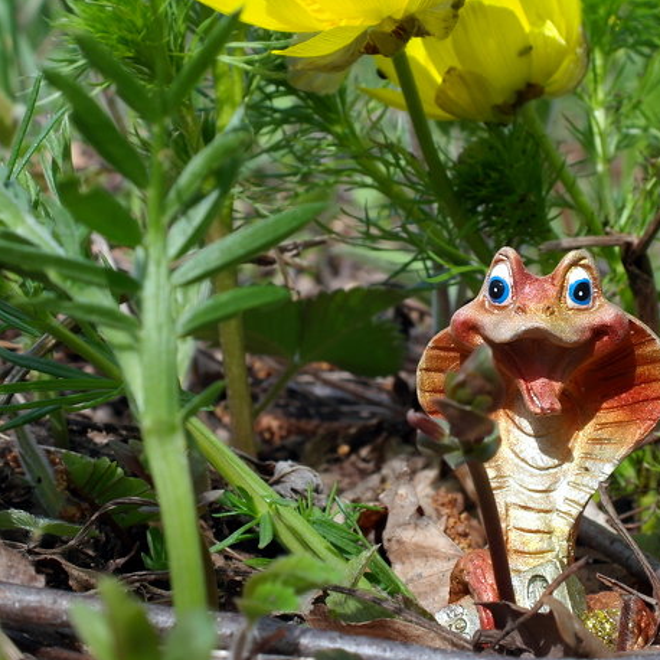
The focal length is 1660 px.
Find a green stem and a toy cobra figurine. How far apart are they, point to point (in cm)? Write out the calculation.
Green stem: pixel (172, 482), depth ≈ 22.9 cm
Toy cobra figurine: pixel (549, 407), depth ≈ 28.0 cm
Difference across the image ≈ 5.2 cm
Depth difference = 28.0 - 22.9 = 5.1 cm
Total distance = √(difference across the image² + depth difference²) = √(5.2² + 5.1²) = 7.3 cm
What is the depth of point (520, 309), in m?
0.273
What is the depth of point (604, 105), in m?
0.378
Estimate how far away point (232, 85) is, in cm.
33.6
